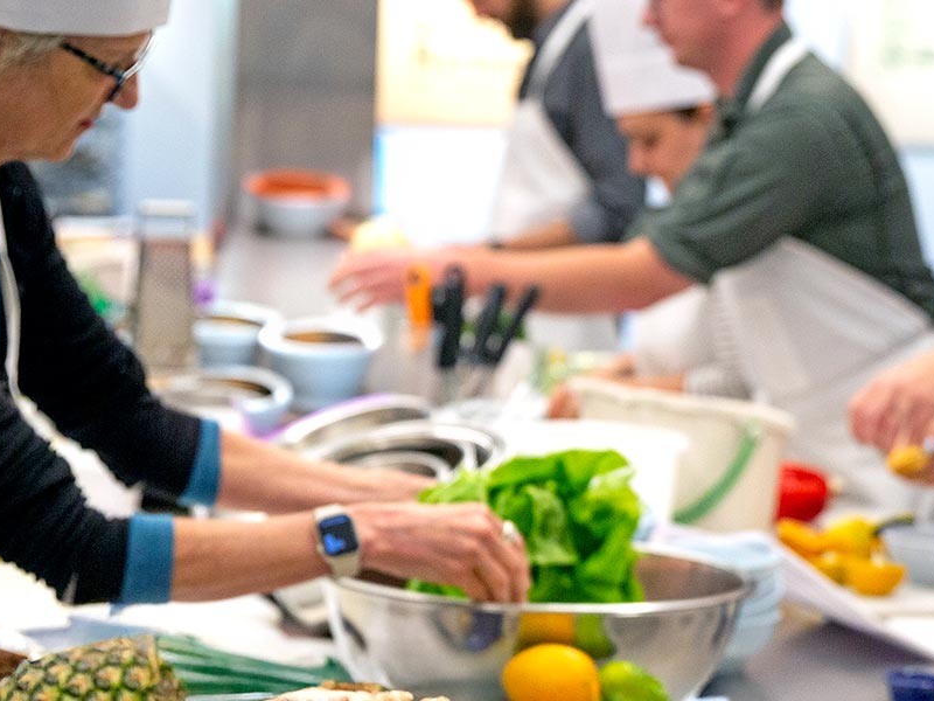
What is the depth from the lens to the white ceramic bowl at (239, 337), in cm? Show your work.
Edges: (196, 319), (282, 319)
True size across the view ≈ 15.4 cm
Size in the image = 282 − 196 = 86 px
Focal length ≈ 1860 px
Depth = focal length × true size / size in the image = 1860 × 15.4 / 86 = 333.1 cm
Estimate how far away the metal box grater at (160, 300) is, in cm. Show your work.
Edges: (162, 200), (160, 377)
True size across the view ≈ 30.3 cm
Size in the image = √((162 − 160)² + (377 − 200)²) = 177 px
Depth = focal length × true size / size in the image = 1860 × 30.3 / 177 = 318.4 cm
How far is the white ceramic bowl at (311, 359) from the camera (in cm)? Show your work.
Edges: (259, 345), (380, 345)
True size across the view ≈ 19.7 cm
Size in the image = 380 − 259 = 121 px
Depth = focal length × true size / size in the image = 1860 × 19.7 / 121 = 302.8 cm
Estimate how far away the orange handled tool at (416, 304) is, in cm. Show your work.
Edges: (419, 267), (415, 351)
True size across the view ≈ 13.6 cm
Size in the image = √((419 − 415)² + (351 − 267)²) = 84 px
Depth = focal length × true size / size in the image = 1860 × 13.6 / 84 = 301.1 cm
